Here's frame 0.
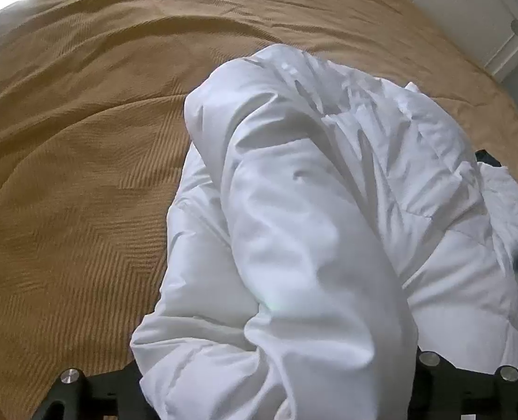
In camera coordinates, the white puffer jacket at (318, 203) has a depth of 9 cm.
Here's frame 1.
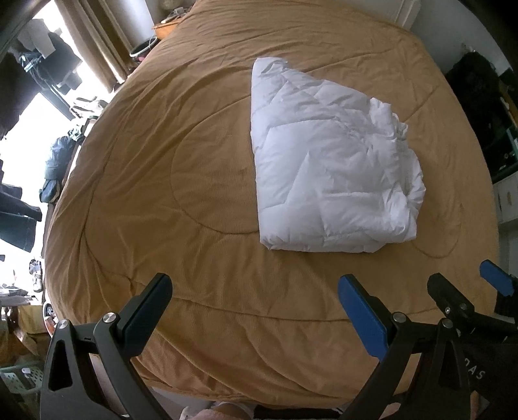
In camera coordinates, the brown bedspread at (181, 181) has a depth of 38 cm.
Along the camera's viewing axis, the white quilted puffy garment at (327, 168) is 26 cm out.
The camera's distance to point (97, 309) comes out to 30 cm.
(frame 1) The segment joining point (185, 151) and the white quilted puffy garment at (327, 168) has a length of 29 cm.
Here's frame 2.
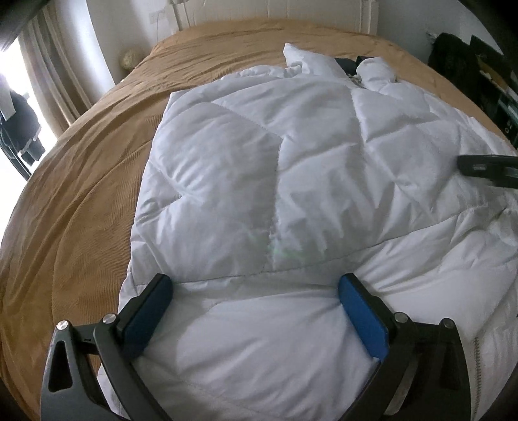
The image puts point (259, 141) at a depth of 12 cm.
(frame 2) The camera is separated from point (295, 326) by 8 cm.
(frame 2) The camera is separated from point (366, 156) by 11 cm.
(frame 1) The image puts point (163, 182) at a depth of 38 cm.
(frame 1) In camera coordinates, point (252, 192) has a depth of 37 cm.
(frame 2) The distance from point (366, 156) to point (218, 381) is 15 cm.
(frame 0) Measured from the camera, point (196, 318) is 9 cm away.
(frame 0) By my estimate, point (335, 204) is 9 cm from the camera.
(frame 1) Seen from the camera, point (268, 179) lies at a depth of 30 cm.
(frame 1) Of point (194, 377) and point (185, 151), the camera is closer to point (194, 377).
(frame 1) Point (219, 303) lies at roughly 32 cm from the camera.
